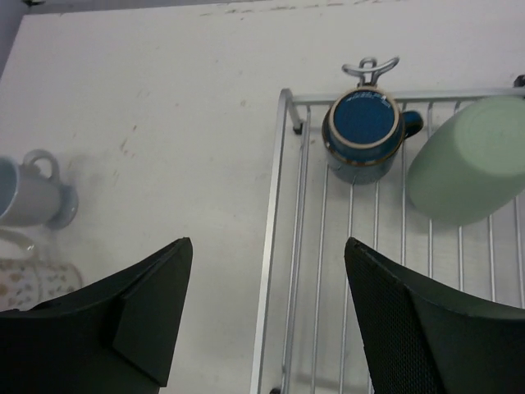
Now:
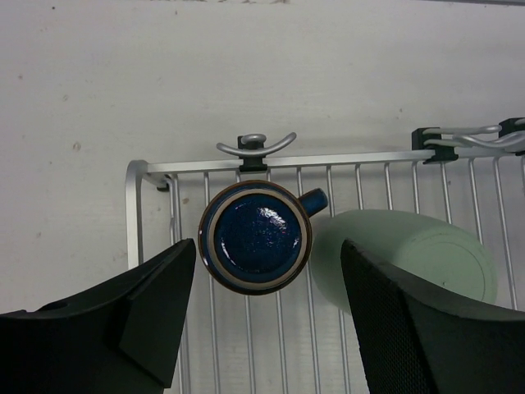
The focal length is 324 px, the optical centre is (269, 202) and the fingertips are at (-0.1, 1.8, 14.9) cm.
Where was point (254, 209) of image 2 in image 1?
[362, 100]
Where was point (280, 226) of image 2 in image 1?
[379, 110]
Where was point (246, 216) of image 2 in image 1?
[355, 104]
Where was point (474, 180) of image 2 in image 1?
out of view
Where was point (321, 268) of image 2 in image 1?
[416, 184]
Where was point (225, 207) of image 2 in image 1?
[342, 98]
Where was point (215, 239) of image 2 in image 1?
[333, 117]
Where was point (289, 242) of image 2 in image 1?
[385, 121]
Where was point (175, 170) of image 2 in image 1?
[311, 100]
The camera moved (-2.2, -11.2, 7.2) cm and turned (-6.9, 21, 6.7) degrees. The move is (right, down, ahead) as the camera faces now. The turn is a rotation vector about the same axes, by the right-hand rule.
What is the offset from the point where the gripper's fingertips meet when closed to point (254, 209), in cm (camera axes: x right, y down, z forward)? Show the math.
Match in image 1: (362, 100)
Lens distortion: small
With the camera's turn undone = (362, 100) rotated by (6.9, -21, -6.7) degrees = (227, 55)
Shift in y = 55 - 209 = -154 px
Pixels from centre = 55 - 202 = -147 px
Depth = (focal length × move down - pixels from centre × move ahead) / shift = (324 × (-11.2) - (-147) × 7.2) / (-154) = (-3628.8 - (-1058.4)) / (-154) = -2570.4 / (-154) = 16.7 cm
Right of the camera = (x - centre x) × depth / focal length = (254 - 269) × 16.7 / 324 = -0.8 cm
Down from the camera = (y - centre y) × depth / focal length = (209 - 202) × 16.7 / 324 = 0.4 cm
From the fingertips = (right, down, depth) - fingertips = (-0.8, 0.4, 16.7) - (-0.1, 1.8, 14.9) = (-0.7, -1.4, 1.8) cm
Between the fingers? no
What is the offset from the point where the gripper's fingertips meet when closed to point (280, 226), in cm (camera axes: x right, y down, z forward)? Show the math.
Match in image 1: (379, 110)
Lens distortion: small
With the camera's turn undone = (379, 110) rotated by (6.9, -21, -6.7) degrees = (245, 66)
Shift in y = 66 - 226 = -160 px
Pixels from centre = 66 - 202 = -136 px
Depth = (focal length × move down - pixels from centre × move ahead) / shift = (324 × (-11.2) - (-136) × 7.2) / (-160) = (-3628.8 - (-979.2)) / (-160) = -2649.6 / (-160) = 16.6 cm
Right of the camera = (x - centre x) × depth / focal length = (280 - 269) × 16.6 / 324 = 0.6 cm
Down from the camera = (y - centre y) × depth / focal length = (226 - 202) × 16.6 / 324 = 1.2 cm
From the fingertips = (right, down, depth) - fingertips = (0.6, 1.2, 16.6) - (-0.1, 1.8, 14.9) = (0.7, -0.6, 1.7) cm
Between the fingers? maybe
